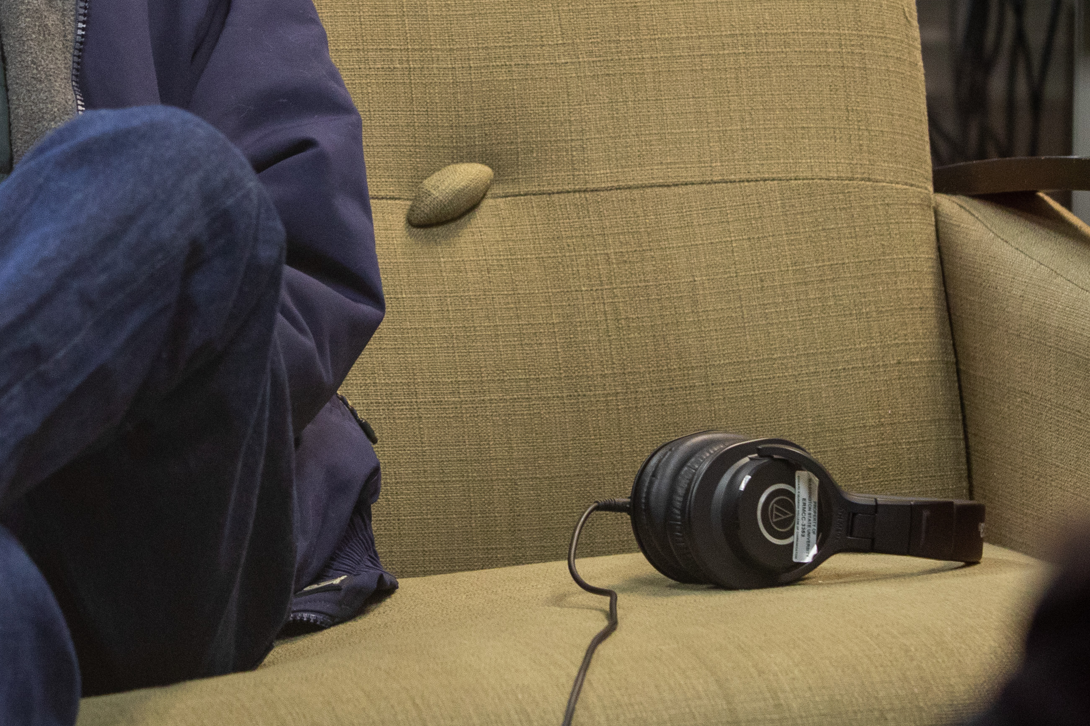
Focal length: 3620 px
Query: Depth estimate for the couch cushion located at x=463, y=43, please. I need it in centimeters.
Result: 210.1 cm
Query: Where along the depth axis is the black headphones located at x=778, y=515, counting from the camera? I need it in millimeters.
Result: 1901 mm
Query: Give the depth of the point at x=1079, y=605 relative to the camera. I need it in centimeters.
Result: 108.8 cm
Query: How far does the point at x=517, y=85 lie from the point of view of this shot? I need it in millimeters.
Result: 2099 mm
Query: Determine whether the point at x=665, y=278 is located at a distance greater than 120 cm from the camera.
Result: Yes
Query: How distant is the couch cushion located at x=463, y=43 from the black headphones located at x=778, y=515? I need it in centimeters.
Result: 35.8 cm
